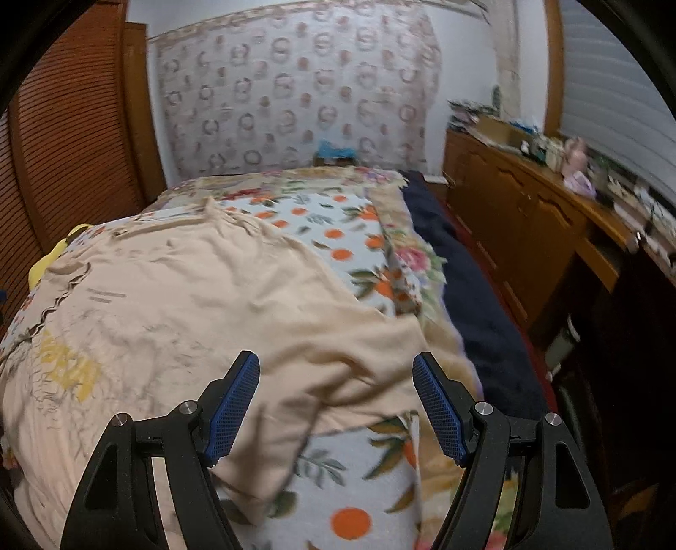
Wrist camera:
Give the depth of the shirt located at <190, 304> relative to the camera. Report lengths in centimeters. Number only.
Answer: 22.1
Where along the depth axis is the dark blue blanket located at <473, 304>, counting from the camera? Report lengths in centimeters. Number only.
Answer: 58.9
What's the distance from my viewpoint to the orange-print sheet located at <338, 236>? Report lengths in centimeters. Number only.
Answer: 29.5
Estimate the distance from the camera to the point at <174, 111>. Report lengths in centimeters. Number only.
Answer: 149.0
